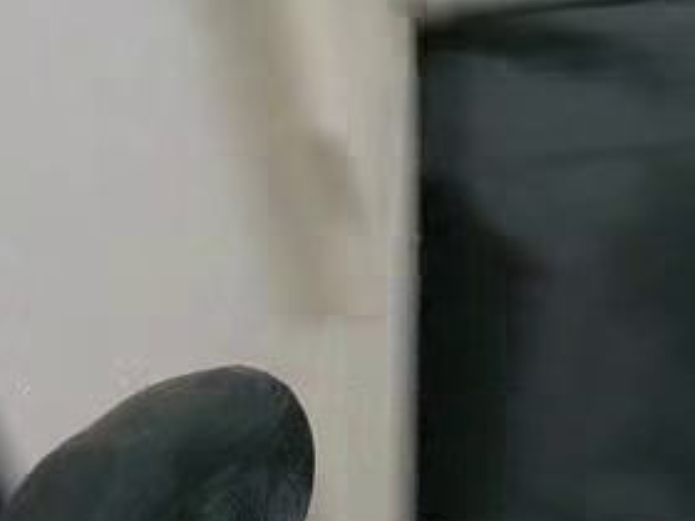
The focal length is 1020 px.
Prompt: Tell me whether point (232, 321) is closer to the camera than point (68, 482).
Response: nope

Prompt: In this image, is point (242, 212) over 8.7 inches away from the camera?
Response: nope

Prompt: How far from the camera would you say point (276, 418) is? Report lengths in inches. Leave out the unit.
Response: 3.7

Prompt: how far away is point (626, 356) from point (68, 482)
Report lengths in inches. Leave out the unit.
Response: 7.2

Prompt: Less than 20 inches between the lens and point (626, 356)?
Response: yep

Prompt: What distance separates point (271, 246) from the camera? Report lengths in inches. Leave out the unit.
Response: 4.7

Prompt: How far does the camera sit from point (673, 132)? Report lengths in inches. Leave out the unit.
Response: 14.0

